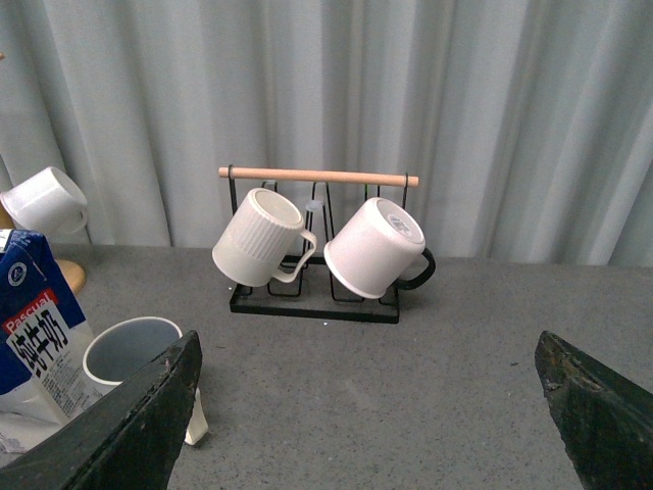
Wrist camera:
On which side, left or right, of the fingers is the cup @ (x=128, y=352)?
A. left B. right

A. left

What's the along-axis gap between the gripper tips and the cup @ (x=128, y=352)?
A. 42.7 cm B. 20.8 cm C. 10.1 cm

B. 20.8 cm

